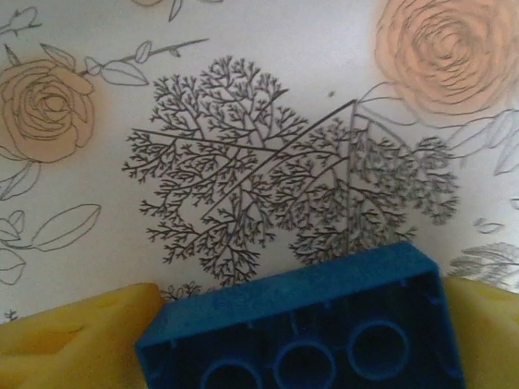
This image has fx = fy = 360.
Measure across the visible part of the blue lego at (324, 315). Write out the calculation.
Actual size ≈ 6.7 cm
Edge pixels: (158, 315), (448, 315)
Size in pixels = 448 − 158 = 290 px
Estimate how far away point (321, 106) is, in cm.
9.2
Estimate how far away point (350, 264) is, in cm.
8.8
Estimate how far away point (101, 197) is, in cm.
9.3
